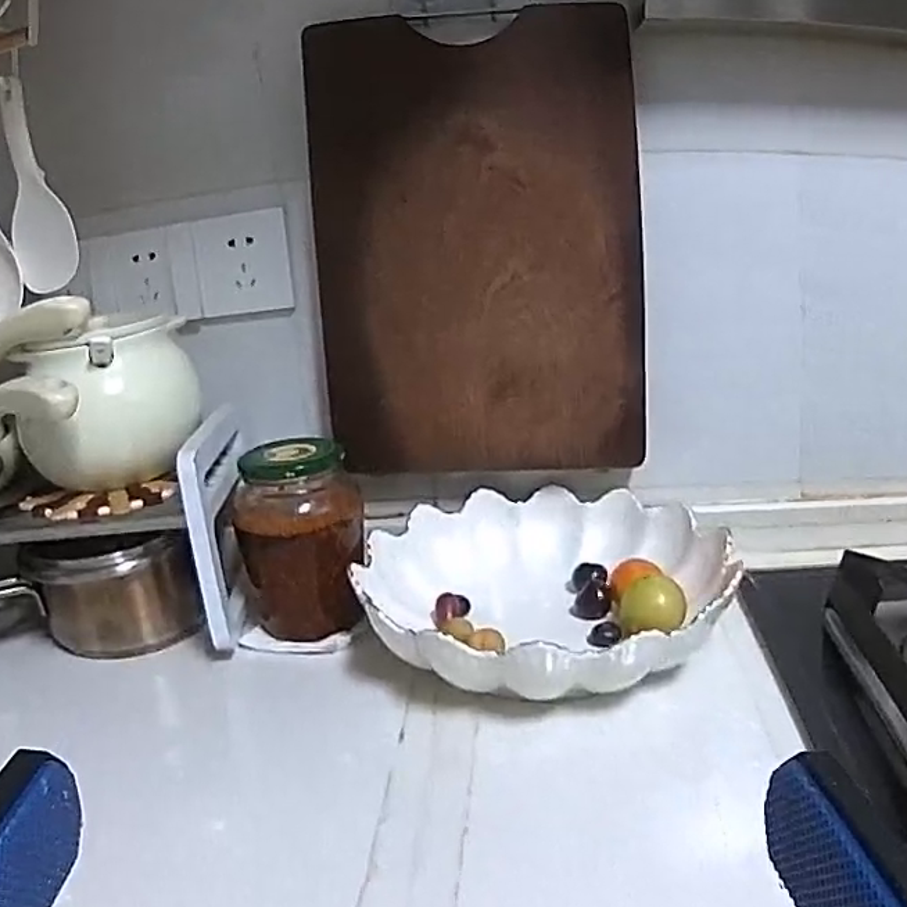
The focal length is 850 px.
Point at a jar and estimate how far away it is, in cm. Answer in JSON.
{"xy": [296, 508], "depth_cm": 62.2}
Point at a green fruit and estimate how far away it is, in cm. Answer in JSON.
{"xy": [651, 602], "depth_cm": 58.0}
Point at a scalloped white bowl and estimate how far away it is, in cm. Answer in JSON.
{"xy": [497, 552], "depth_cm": 71.9}
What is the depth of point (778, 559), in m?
0.721
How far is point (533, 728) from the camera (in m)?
0.528
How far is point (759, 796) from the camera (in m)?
0.436
